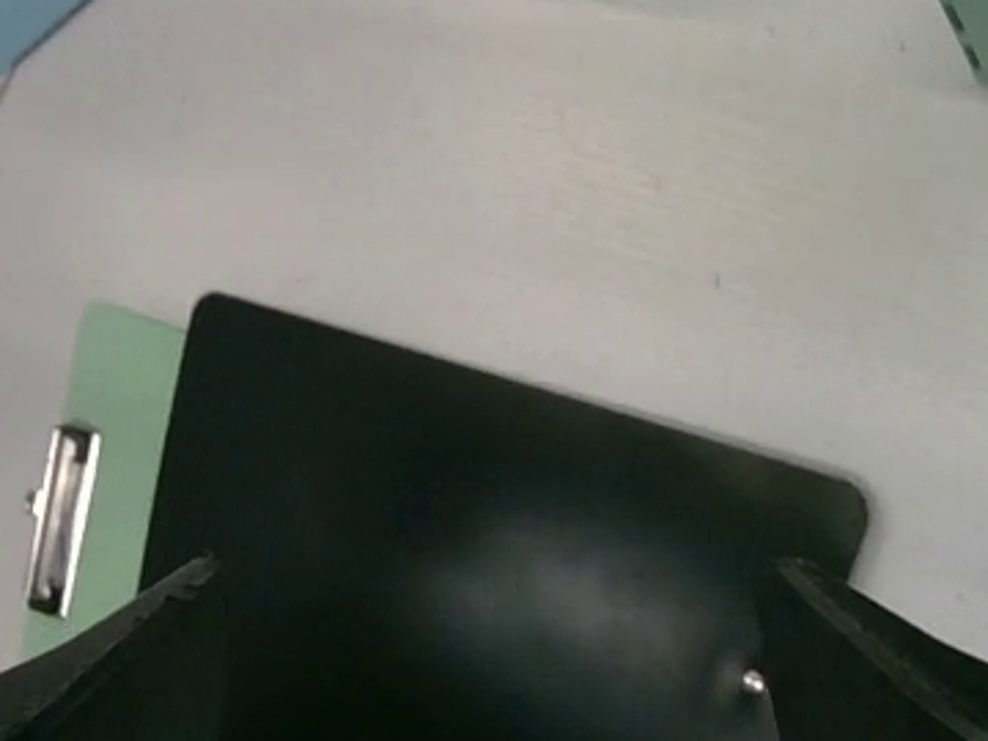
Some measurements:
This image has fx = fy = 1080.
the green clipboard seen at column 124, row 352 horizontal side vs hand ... Left
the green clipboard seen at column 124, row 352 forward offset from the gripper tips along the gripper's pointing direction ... 11.3 in
